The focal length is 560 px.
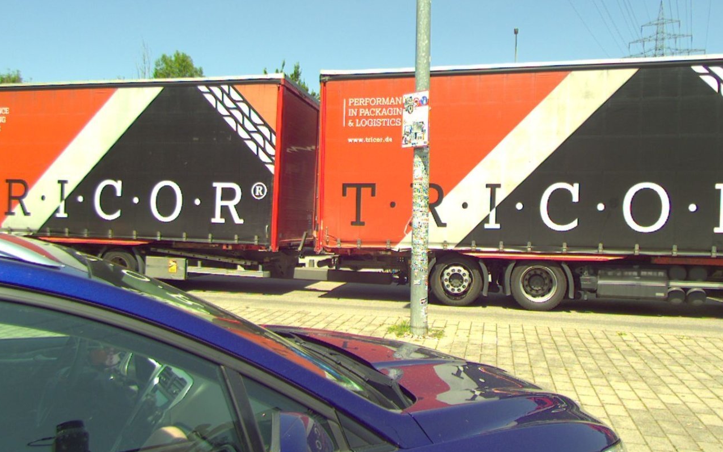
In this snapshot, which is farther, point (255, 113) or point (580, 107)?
point (255, 113)

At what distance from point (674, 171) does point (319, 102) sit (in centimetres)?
595

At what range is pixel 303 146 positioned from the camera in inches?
397

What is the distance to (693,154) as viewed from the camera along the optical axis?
893 cm

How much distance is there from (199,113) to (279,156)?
6.55 ft

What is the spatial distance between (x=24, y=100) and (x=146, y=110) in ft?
9.19

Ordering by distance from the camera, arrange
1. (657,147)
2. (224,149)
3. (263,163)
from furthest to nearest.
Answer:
(263,163)
(224,149)
(657,147)

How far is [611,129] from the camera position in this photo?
29.9 feet

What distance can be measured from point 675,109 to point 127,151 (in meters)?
9.75

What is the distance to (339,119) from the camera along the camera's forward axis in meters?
9.98

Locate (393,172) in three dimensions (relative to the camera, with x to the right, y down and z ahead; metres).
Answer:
(0.55, -0.90, 9.80)

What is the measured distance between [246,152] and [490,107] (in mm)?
4434

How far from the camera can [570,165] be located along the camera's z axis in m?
9.25

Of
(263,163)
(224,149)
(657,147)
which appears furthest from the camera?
(263,163)

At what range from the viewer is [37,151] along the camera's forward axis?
11.3 metres

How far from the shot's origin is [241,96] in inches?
408

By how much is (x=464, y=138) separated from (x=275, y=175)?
13.7ft

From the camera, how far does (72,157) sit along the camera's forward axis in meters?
11.2

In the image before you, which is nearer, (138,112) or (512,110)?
(512,110)

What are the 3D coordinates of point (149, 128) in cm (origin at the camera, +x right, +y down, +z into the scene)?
(-415, -184, 1082)

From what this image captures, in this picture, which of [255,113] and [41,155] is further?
[41,155]

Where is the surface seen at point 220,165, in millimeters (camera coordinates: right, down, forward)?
(-2660, -1088, 10454)

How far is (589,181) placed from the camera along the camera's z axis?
30.2ft
